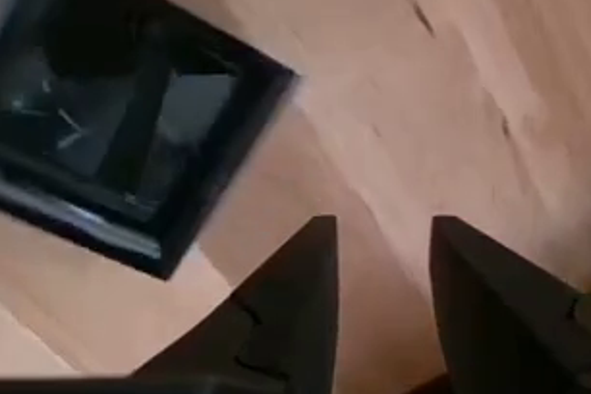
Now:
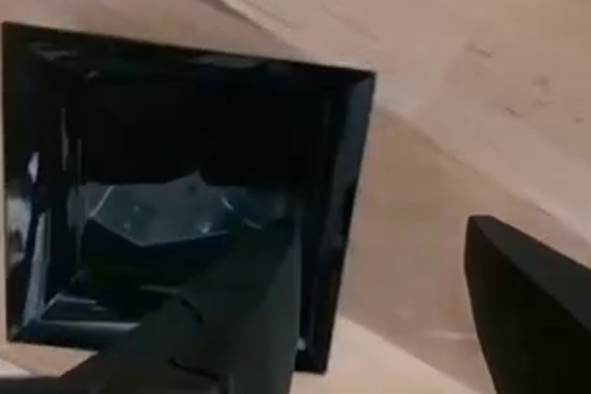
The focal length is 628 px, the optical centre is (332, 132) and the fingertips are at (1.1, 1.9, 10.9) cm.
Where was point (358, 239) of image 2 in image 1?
[234, 192]
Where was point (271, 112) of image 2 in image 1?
[209, 74]
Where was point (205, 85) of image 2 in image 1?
[168, 31]
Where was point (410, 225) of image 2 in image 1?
[273, 192]
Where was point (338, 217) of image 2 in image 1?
[227, 168]
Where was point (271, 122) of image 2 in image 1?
[206, 81]
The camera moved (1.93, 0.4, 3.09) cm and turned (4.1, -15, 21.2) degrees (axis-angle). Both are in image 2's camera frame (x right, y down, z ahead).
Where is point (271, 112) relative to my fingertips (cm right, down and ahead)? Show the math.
In image 1: (209, 74)
Lens distortion: small
With the camera's turn undone = (209, 74) rotated by (-4.1, 15, -21.2) degrees = (367, 137)
Disparity in x = 367 - 271 = 96 px
Pixels from centre = 367 - 332 = 35 px
Depth = (focal length * move right - pixels from centre * move ahead) / disparity = (628 * 1.93 - 35 * 3.09) / 96 = (1212.04 - 108.15) / 96 = 1103.89 / 96 = 11.5 cm
Right of the camera = (x - centre x) * depth / focal length = (271 - 332) * 11.5 / 628 = -1.1 cm
Down from the camera = (y - centre y) * depth / focal length = (112 - 132) * 11.5 / 628 = -0.4 cm
Offset = (right, down, depth) - fingertips = (-1.1, -0.4, 11.5) - (1.1, 1.9, 10.9) = (-2.2, -2.3, 0.6) cm
Would the fingertips close on that exact spot? no
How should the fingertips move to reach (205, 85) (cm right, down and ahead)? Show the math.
In image 1: (168, 31)
Lens distortion: small
With the camera's turn undone = (168, 31) rotated by (-4.1, 15, -21.2) degrees = (317, 113)
Disparity in x = 317 - 205 = 112 px
Pixels from centre = 317 - 332 = -15 px
Depth = (focal length * move right - pixels from centre * move ahead) / disparity = (628 * 1.93 - (-15) * 3.09) / 112 = (1212.04 - (-46.35)) / 112 = 1258.39 / 112 = 11.2 cm
Right of the camera = (x - centre x) * depth / focal length = (205 - 332) * 11.2 / 628 = -2.3 cm
Down from the camera = (y - centre y) * depth / focal length = (85 - 132) * 11.2 / 628 = -0.8 cm
Offset = (right, down, depth) - fingertips = (-2.3, -0.8, 11.2) - (1.1, 1.9, 10.9) = (-3.4, -2.7, 0.3) cm
Would the fingertips close on that exact spot? no
